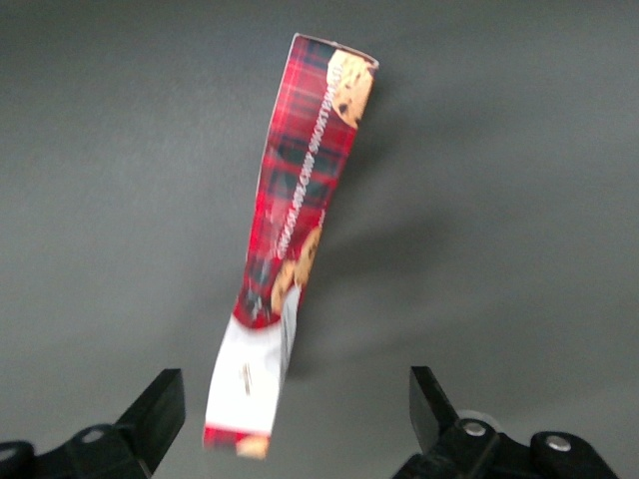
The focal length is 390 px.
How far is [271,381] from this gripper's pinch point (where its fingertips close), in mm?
69

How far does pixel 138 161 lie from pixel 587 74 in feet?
1.050

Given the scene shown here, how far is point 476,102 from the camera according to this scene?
27.1 centimetres

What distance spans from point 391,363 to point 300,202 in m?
0.177

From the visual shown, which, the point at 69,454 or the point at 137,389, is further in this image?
the point at 137,389

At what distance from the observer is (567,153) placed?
284 mm

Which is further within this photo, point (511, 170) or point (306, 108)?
point (511, 170)

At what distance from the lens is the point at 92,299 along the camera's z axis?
0.953ft

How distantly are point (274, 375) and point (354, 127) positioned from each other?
146mm

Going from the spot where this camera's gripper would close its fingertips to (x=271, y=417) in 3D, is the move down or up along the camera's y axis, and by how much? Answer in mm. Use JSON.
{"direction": "down", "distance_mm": 49}

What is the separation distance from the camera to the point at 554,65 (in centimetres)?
26.8

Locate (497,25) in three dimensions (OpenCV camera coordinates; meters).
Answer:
(0.118, -0.148, 0.259)

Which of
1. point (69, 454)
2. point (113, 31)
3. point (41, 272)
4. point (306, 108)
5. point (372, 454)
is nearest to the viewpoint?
point (69, 454)

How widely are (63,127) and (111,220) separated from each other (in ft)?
0.223

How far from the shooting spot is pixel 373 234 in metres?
0.293

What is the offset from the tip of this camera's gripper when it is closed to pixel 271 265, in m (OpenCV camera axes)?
(-0.017, -0.040, 0.057)

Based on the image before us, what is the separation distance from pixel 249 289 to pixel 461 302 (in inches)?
6.99

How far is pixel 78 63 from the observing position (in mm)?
249

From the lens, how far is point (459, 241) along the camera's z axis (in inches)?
11.74

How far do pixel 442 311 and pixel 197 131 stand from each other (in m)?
0.231

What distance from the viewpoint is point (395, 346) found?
31.7 cm

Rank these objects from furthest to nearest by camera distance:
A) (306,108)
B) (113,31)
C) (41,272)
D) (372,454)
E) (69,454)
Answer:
(372,454), (41,272), (113,31), (306,108), (69,454)

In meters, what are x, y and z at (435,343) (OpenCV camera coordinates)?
(0.093, 0.082, 0.318)

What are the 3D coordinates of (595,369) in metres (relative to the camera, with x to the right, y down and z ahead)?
(0.234, 0.107, 0.330)

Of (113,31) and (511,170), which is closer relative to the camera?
(113,31)

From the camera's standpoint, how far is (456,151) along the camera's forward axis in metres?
0.279

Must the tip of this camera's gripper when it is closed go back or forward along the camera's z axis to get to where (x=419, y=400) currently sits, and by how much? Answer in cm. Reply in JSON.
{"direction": "back", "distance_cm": 3.3}
